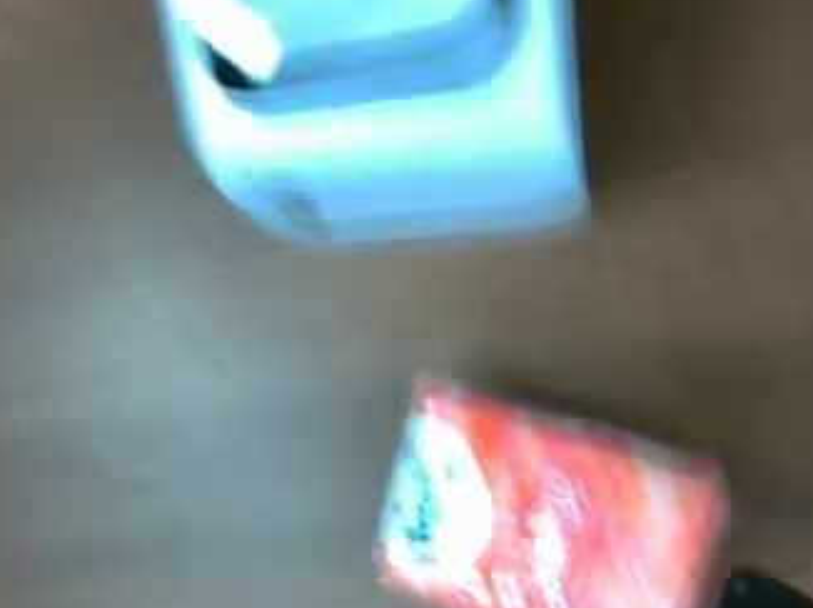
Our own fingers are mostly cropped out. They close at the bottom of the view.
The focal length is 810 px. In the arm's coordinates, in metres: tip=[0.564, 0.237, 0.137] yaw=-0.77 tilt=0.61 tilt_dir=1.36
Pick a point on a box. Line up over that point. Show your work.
Box: pixel (557, 534)
Going straight down, the gripper lands at: (487, 479)
Offset right in the image ≈ 0.017 m
Offset up in the image ≈ -0.012 m
Image right, in the arm's axes = (cos(yaw), sin(yaw)) = (cos(-0.77), sin(-0.77)) = (0.718, -0.696)
Image up, in the arm's axes = (-sin(yaw), cos(yaw)) = (0.696, 0.718)
Move = offset right · image right + offset up · image up = 0.017 · (0.718, -0.696) + (-0.012) · (0.696, 0.718) = (0.004, -0.020) m
Target = tip + move = (0.564, 0.237) + (0.004, -0.020) = (0.568, 0.217) m
Length of the move = √(0.004² + (-0.020)²) = 0.02040 m
Lined up before the move (within 0.02 m)? 0.02040 ≥ 0.02, so no
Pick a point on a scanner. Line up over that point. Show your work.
Scanner: pixel (357, 58)
Going straight down, the gripper lands at: (487, 479)
Offset right in the image ≈ -0.022 m
Offset up in the image ≈ 0.097 m
Image right, in the arm's axes = (cos(yaw), sin(yaw)) = (cos(-0.77), sin(-0.77)) = (0.718, -0.696)
Image up, in the arm's axes = (-sin(yaw), cos(yaw)) = (0.696, 0.718)
Move = offset right · image right + offset up · image up = -0.022 · (0.718, -0.696) + 0.097 · (0.696, 0.718) = (0.052, 0.085) m
Target = tip + move = (0.564, 0.237) + (0.052, 0.085) = (0.616, 0.322) m
Length of the move = √(0.052² + 0.085²) = 0.100 m
Lined up before the move (within 0.02 m)? 0.100 ≥ 0.02, so no
